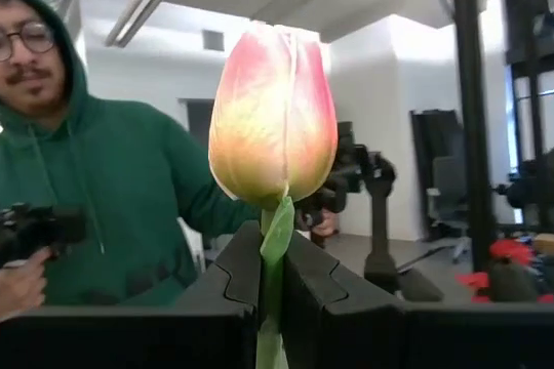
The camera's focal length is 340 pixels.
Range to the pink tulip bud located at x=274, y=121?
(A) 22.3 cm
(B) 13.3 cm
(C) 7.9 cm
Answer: (C) 7.9 cm
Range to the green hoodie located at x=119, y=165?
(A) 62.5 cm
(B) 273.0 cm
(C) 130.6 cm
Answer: (A) 62.5 cm
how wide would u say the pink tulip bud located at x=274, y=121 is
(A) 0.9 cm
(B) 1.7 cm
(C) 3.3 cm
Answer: (C) 3.3 cm
